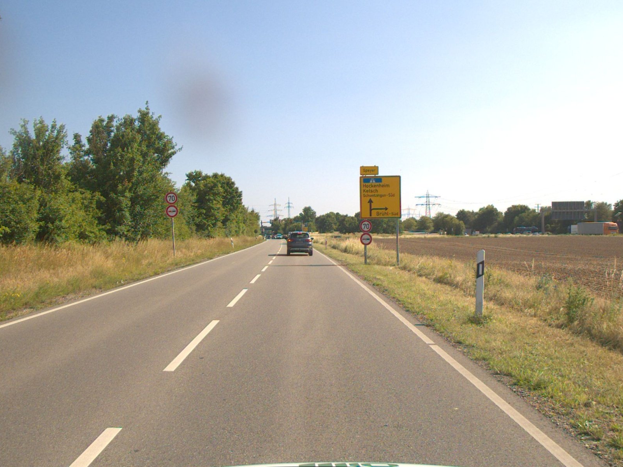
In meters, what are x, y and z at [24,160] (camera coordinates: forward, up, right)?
(24.48, 2.71, -11.16)

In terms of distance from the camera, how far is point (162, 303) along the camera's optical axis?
13.3m

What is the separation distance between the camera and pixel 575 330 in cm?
993

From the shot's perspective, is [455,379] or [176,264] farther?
[176,264]

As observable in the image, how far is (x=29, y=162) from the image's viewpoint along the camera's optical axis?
2409cm

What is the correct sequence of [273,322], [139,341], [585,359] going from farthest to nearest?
[273,322]
[139,341]
[585,359]

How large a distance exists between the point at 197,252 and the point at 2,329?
1188 inches

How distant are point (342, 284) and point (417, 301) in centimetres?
473

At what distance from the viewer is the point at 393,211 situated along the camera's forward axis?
30.8m

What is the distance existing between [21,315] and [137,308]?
2108mm

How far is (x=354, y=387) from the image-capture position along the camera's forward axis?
6227 millimetres

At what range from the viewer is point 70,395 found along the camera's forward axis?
5.97 meters

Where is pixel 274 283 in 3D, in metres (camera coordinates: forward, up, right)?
(18.87, -1.44, -1.10)

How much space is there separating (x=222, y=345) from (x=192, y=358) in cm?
86

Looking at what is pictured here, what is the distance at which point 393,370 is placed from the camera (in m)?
7.05

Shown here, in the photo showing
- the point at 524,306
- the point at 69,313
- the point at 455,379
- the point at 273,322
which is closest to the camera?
the point at 455,379

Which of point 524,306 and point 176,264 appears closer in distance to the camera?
point 524,306

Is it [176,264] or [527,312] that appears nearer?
[527,312]

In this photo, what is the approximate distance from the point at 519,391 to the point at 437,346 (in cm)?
239

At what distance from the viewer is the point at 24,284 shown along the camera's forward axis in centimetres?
1455

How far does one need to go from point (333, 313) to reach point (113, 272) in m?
11.1

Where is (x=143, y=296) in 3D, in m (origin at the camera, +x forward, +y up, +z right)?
(14.77, -1.41, -3.95)

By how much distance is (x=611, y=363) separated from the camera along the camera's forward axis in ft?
24.4
